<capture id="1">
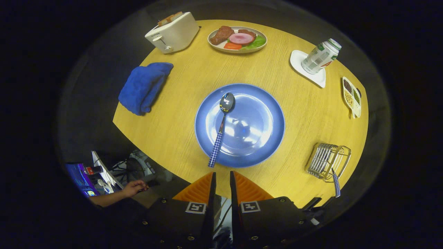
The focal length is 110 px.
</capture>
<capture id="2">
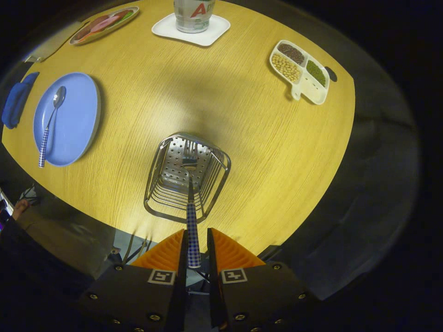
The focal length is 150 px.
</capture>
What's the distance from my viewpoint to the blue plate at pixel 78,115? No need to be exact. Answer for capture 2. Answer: 7 inches.
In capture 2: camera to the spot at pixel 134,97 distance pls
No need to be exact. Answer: 8 inches.
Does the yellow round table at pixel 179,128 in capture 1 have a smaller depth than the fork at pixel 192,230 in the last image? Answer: Nope.
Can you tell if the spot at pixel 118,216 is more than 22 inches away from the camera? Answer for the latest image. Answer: Nope.
